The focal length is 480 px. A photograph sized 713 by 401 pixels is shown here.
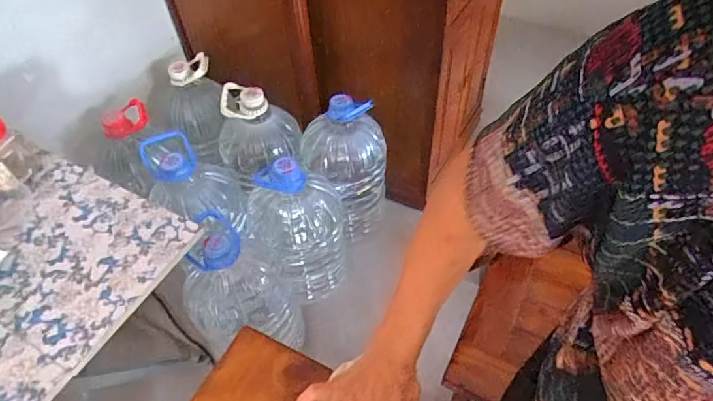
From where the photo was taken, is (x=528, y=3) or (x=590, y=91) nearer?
(x=590, y=91)

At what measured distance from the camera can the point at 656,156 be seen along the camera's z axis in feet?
0.63

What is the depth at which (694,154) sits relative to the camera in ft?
0.60

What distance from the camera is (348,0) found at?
3.155ft

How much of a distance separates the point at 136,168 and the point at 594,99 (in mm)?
1287

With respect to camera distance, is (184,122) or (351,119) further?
(184,122)

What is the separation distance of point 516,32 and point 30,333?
5.318ft

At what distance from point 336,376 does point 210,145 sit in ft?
3.20

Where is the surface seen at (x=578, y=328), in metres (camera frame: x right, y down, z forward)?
(0.203, 0.117, 0.441)

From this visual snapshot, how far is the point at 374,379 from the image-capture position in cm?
46.5

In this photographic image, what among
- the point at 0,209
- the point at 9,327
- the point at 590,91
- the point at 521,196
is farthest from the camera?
the point at 0,209

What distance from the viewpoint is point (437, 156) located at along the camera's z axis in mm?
1476

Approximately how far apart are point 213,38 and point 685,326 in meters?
1.18

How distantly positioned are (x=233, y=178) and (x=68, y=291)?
1.468ft

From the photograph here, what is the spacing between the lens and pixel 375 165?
1.26m

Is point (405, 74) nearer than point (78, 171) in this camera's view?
No

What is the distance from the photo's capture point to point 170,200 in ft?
3.52

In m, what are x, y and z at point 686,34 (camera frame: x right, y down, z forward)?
(0.123, -0.061, 0.179)

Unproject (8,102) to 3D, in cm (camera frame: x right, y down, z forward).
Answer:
(-81.4, -22.8, 112.9)

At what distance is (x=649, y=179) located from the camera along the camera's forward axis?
0.655 ft

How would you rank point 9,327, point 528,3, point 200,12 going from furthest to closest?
point 528,3
point 200,12
point 9,327

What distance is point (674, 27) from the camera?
7.28 inches

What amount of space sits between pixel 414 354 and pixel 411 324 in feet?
0.10
